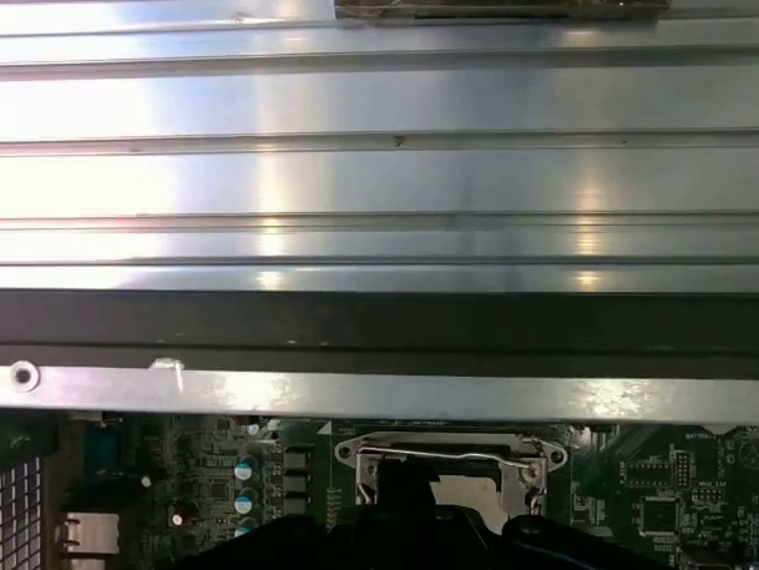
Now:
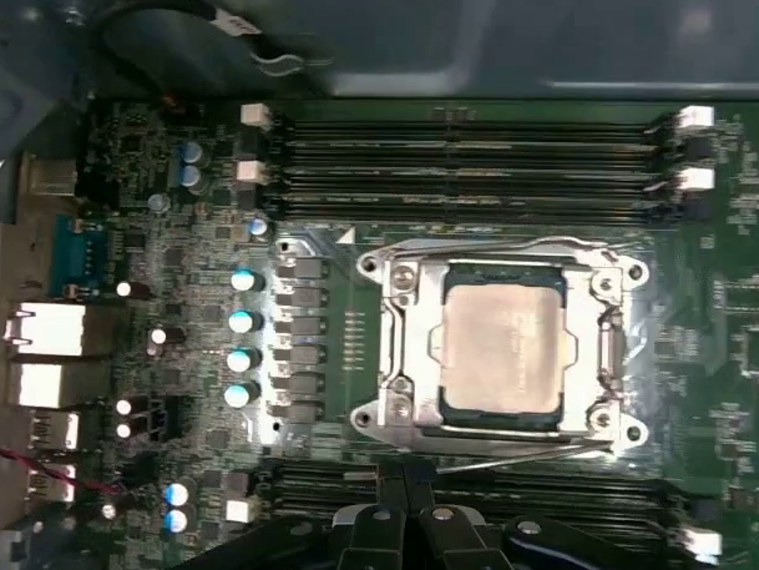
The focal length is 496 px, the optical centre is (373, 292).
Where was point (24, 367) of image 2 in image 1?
[73, 562]
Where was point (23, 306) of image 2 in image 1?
[68, 515]
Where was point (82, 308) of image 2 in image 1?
[117, 516]
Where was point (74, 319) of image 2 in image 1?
[111, 525]
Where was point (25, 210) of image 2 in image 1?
[63, 433]
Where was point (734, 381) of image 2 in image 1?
[633, 539]
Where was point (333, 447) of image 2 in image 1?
out of view
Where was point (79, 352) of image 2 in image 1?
[117, 550]
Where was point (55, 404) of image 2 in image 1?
out of view
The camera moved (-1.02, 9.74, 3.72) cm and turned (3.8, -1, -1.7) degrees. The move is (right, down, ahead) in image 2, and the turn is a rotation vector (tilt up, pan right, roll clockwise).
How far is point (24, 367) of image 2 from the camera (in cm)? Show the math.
Match in image 1: (73, 562)
Lens distortion: small
Corrected for the turn = (73, 562) rotated by (-3.8, 1, 1.7) degrees = (65, 594)
Disparity in y = 594 - 367 = 227 px
Pixels from centre = 594 - 292 = 302 px
Depth = (focal length × move down - pixels from centre × move ahead) / disparity = (496 × 9.74 - 302 × 3.72) / 227 = (4831.04 - 1123.44) / 227 = 3707.6 / 227 = 16.3 cm
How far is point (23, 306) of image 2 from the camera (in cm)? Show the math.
Match in image 1: (68, 515)
Lens distortion: small
Corrected for the turn = (68, 515) rotated by (-3.8, 1, 1.7) degrees = (63, 544)
Disparity in y = 544 - 306 = 238 px
Pixels from centre = 544 - 292 = 252 px
Depth = (focal length × move down - pixels from centre × move ahead) / disparity = (496 × 9.74 - 252 × 3.72) / 238 = (4831.04 - 937.44) / 238 = 3893.6 / 238 = 16.4 cm
